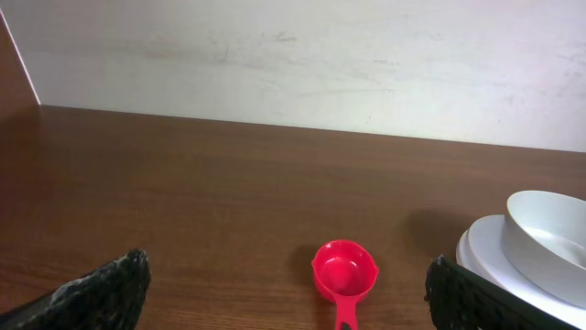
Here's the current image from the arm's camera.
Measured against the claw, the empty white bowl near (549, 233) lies right.
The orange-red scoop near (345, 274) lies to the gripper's right.
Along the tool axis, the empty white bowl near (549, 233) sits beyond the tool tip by 17.9 centimetres.
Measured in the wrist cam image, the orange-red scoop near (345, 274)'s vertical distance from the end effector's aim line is 15.3 centimetres down.
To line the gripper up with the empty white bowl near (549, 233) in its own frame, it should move 27.2 centimetres right and 13.0 centimetres down.
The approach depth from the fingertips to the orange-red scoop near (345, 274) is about 14.5 centimetres.
